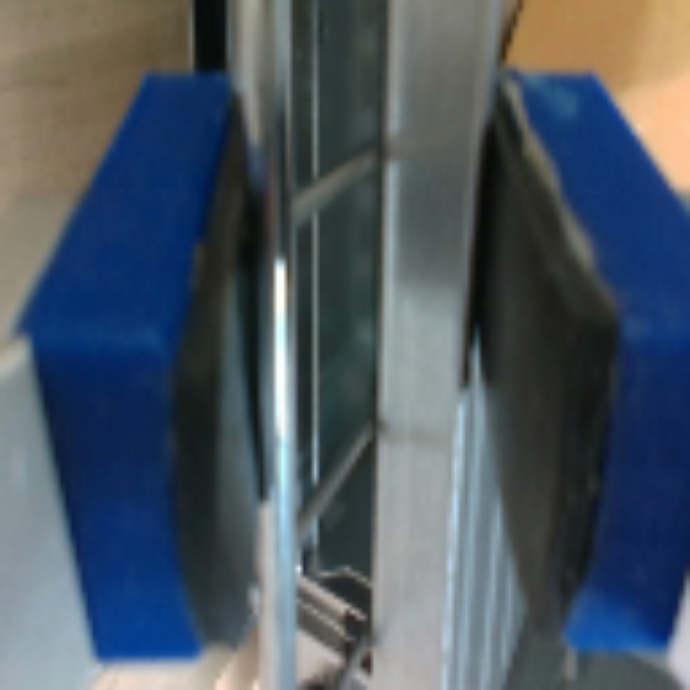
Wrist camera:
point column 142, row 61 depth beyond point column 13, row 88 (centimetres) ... 3.2
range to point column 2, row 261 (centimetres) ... 17.2
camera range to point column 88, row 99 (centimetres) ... 18.9
